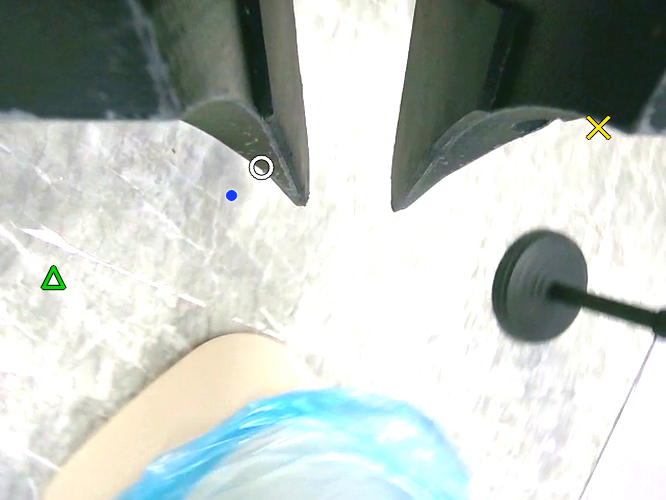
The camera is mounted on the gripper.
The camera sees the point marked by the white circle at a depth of 10.3 centimeters.
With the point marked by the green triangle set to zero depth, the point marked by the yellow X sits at 15.6 centimeters.
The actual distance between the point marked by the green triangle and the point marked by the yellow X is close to 46.9 centimeters.
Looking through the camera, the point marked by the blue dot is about 26.8 centimeters away.
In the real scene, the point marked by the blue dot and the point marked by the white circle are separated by 17.3 centimeters, point to point.
